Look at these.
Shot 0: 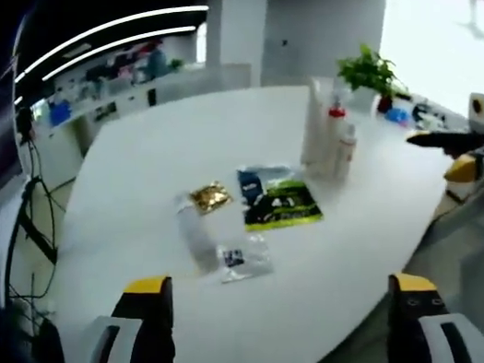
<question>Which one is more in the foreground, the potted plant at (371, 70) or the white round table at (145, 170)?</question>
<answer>white round table</answer>
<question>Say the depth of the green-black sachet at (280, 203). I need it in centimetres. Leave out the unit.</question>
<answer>30.1</answer>
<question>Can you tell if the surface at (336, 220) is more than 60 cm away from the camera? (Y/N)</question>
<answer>N</answer>
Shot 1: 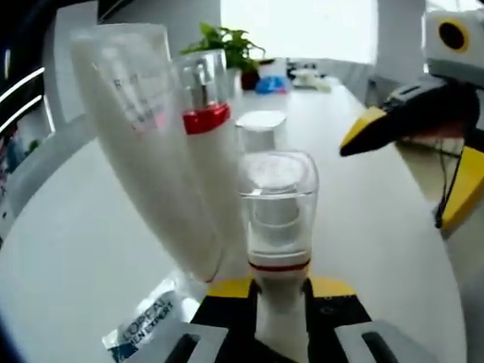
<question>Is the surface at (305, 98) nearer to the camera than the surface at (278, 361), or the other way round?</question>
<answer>surface at (278, 361)</answer>
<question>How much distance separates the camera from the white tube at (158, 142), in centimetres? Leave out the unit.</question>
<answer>7.6</answer>
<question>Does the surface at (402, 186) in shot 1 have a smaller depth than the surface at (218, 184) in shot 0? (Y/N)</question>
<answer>Y</answer>
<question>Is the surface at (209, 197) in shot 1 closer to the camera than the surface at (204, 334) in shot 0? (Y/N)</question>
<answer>Y</answer>
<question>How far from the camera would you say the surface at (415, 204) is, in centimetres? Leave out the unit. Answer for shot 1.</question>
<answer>18.1</answer>
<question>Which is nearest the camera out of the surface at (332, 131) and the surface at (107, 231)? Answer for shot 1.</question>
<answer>surface at (107, 231)</answer>
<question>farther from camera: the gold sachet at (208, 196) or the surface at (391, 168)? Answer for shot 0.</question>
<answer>surface at (391, 168)</answer>
